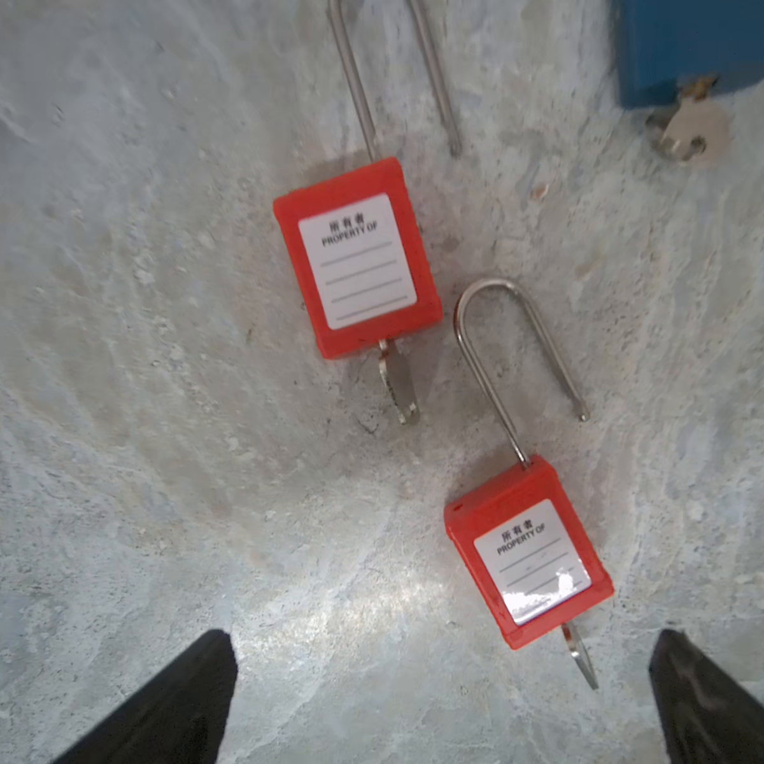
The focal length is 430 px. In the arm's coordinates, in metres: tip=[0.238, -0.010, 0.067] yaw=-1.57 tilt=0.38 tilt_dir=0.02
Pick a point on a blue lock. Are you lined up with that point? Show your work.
Blue lock: pixel (696, 46)
Where the gripper would land: (428, 543)
Gap right in the image ≈ 0.079 m
Gap up in the image ≈ 0.147 m
Image right, in the arm's axes = (cos(yaw), sin(yaw)) = (cos(-1.57), sin(-1.57)) = (0.001, -1.000)
Image up, in the arm's axes = (-sin(yaw), cos(yaw)) = (1.000, 0.001)
Move = gap right · image right + gap up · image up = 0.079 · (0.001, -1.000) + 0.147 · (1.000, 0.001) = (0.147, -0.079) m
New position = tip + move = (0.238, -0.010) + (0.147, -0.079) = (0.385, -0.089) m
Distance to move = √(0.147² + (-0.079)²) = 0.167 m
Lined up (within 0.02 m)? 0.167 ≥ 0.02, so no
